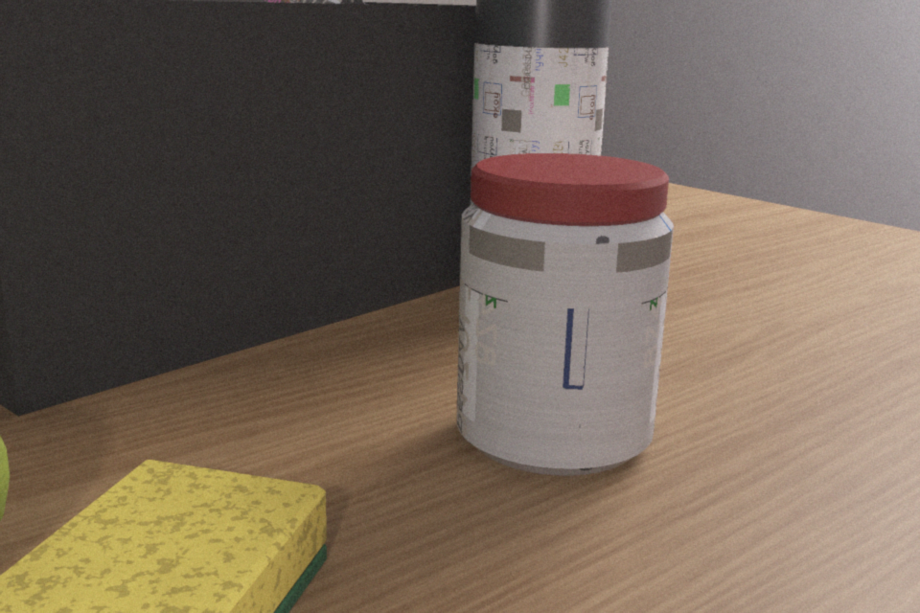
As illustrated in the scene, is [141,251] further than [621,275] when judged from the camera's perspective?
Yes

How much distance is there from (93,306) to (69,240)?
1.25 inches

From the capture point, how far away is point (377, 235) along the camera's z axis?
54.2 cm

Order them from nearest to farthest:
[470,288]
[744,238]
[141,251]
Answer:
1. [470,288]
2. [141,251]
3. [744,238]

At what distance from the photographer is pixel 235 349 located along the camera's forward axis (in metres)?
0.485

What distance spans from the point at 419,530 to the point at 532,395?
0.214 feet

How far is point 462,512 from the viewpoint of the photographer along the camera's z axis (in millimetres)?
339

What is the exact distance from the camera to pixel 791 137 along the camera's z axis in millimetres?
3832

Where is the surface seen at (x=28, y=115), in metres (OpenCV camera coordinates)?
(-0.172, -0.076, 0.381)

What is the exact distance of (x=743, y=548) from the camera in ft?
1.055

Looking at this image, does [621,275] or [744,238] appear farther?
[744,238]

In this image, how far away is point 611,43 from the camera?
16.223 feet

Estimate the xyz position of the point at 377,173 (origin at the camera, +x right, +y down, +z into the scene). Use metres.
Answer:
(-0.046, -0.074, 0.531)

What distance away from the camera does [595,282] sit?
0.338 m

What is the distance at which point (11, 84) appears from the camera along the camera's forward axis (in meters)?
0.373

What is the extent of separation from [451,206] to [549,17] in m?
0.132

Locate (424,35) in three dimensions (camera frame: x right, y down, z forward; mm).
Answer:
(-20, -152, 535)

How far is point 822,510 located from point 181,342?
0.965 feet

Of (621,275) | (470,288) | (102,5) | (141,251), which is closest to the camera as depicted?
(621,275)

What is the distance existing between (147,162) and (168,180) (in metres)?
0.014

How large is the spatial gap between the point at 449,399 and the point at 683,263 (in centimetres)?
29.8

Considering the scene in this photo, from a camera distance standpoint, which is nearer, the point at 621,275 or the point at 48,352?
the point at 621,275

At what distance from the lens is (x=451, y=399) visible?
434 millimetres
